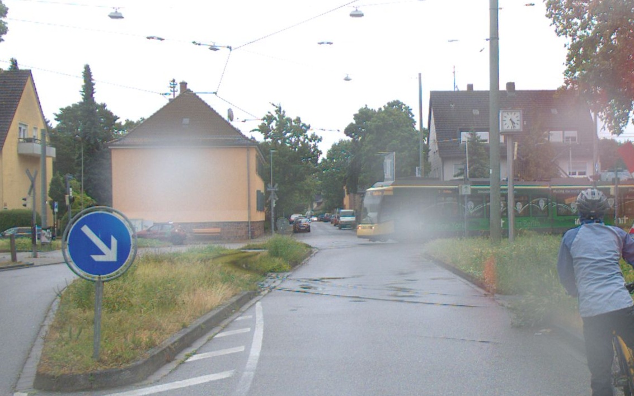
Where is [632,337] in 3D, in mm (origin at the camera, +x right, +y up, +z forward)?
(2090, -883, 5827)

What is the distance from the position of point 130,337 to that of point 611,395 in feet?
20.0

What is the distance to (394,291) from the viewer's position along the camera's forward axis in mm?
17484

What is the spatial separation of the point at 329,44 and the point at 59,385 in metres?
16.9

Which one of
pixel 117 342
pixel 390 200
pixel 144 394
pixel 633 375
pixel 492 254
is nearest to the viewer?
pixel 633 375

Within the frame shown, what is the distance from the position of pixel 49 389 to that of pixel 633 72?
30.6m

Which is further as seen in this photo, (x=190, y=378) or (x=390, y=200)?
(x=390, y=200)

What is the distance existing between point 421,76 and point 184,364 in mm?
62470

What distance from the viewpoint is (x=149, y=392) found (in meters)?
8.53

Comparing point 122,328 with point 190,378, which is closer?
point 190,378

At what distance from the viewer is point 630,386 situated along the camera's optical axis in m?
5.87

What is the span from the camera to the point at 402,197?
160ft

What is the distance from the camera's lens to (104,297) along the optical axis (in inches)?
516

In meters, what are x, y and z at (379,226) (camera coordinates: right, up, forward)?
(3.37, -1.47, 48.36)

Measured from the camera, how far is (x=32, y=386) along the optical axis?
28.0 feet

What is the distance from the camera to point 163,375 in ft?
28.7

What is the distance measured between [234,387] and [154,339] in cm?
125

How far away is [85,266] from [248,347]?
2.46 meters

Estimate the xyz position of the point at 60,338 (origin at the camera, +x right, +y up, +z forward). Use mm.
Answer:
(-2938, -1539, 10721)

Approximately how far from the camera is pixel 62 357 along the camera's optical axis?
8951 mm

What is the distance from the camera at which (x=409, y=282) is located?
19.6 m

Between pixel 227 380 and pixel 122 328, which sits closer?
pixel 227 380

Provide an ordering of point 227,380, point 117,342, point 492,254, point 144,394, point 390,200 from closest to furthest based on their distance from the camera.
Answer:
point 144,394, point 227,380, point 117,342, point 492,254, point 390,200
